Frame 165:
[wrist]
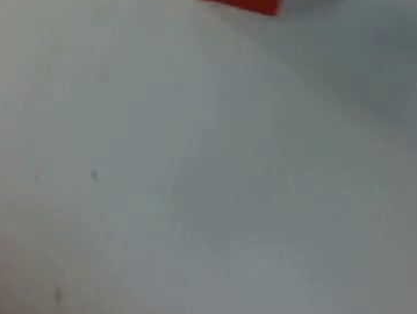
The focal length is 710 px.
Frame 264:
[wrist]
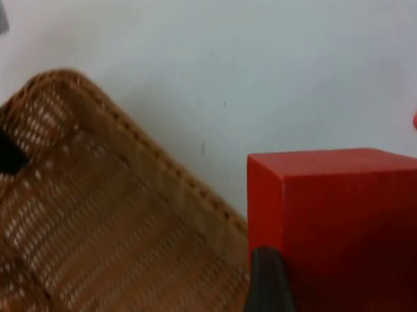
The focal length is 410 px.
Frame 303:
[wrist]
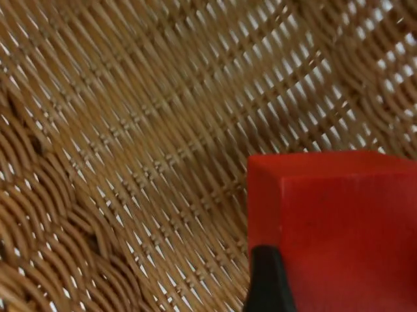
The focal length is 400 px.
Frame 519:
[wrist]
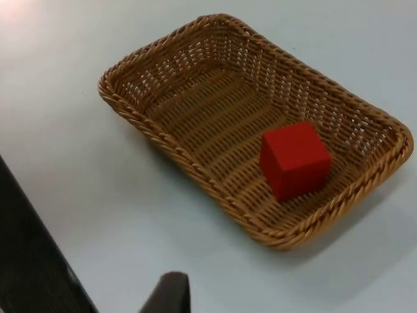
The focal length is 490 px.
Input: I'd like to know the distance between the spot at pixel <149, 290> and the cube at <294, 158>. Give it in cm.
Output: 17.2 centimeters
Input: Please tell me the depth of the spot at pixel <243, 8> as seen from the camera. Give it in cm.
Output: 74.1 centimeters
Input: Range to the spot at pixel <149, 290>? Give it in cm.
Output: 42.5 centimeters
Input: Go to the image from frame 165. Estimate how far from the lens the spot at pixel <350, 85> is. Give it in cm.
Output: 37.7 centimeters
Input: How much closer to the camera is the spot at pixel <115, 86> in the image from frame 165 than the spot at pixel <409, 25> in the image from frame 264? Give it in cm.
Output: 10.1 centimeters
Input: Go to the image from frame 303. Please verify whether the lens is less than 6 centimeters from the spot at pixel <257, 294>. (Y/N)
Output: N
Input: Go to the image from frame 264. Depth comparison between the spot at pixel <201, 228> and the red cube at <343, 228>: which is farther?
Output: the spot at pixel <201, 228>
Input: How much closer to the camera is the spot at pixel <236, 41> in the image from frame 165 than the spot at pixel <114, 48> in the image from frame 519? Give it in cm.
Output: 28.4 centimeters
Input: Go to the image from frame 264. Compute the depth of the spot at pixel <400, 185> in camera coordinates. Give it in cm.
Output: 10.6 centimeters
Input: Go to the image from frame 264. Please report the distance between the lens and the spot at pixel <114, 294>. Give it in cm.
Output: 39.7 centimeters
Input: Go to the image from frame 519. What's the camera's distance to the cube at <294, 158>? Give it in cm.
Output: 44.6 centimeters
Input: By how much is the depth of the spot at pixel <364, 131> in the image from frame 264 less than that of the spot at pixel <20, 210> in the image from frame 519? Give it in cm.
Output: 99.6 centimeters
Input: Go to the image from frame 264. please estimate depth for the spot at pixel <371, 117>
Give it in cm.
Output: 45.4 centimeters
